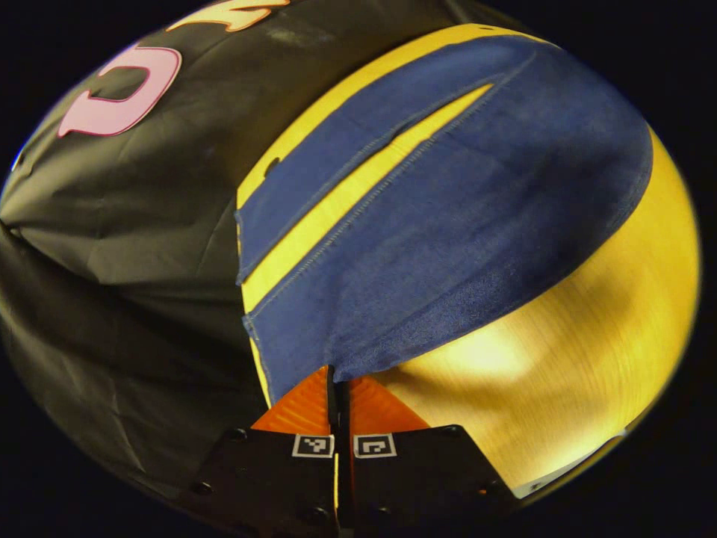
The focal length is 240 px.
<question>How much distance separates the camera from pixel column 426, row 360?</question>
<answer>About 0.125 meters.</answer>
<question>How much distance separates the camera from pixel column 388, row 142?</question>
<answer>About 0.203 meters.</answer>
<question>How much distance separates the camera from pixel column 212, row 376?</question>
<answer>About 0.369 meters.</answer>
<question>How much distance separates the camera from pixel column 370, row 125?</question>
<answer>About 0.231 meters.</answer>
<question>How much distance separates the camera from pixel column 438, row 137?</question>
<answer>About 0.160 meters.</answer>
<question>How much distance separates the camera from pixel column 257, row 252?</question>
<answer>About 0.284 meters.</answer>
